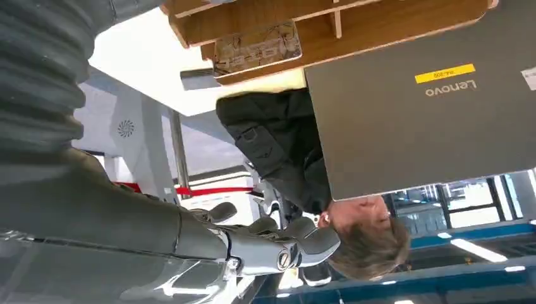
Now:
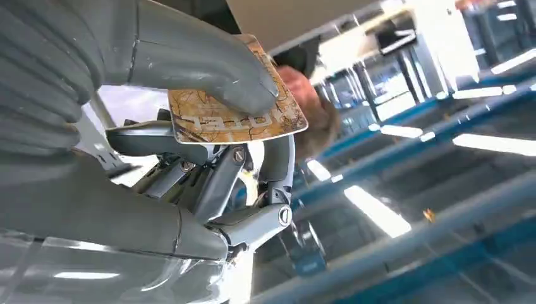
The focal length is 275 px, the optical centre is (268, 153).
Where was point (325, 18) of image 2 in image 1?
[416, 171]
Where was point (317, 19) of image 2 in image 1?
[407, 170]
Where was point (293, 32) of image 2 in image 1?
[379, 177]
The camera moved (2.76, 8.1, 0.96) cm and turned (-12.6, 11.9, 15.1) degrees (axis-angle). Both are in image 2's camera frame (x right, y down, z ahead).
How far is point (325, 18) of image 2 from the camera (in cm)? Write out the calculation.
Match in image 1: (416, 171)
Lens distortion: small
With the camera's turn undone = (416, 171) rotated by (12.6, -11.9, -15.1) degrees = (344, 82)
Parallax in y = 82 − 18 = 64 px
Pixels from centre = 82 − 153 = -71 px
Depth = (focal length × move down − pixels from centre × move ahead) / parallax = (275 × 8.1 − (-71) × 0.96) / 64 = (2227.5 − (-68.16)) / 64 = 2295.66 / 64 = 35.9 cm
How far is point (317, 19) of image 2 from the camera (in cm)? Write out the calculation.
Match in image 1: (407, 170)
Lens distortion: small
With the camera's turn undone = (407, 170) rotated by (12.6, -11.9, -15.1) degrees = (336, 83)
Parallax in y = 83 − 19 = 64 px
Pixels from centre = 83 − 153 = -70 px
Depth = (focal length × move down − pixels from centre × move ahead) / parallax = (275 × 8.1 − (-70) × 0.96) / 64 = (2227.5 − (-67.2)) / 64 = 2294.7 / 64 = 35.9 cm
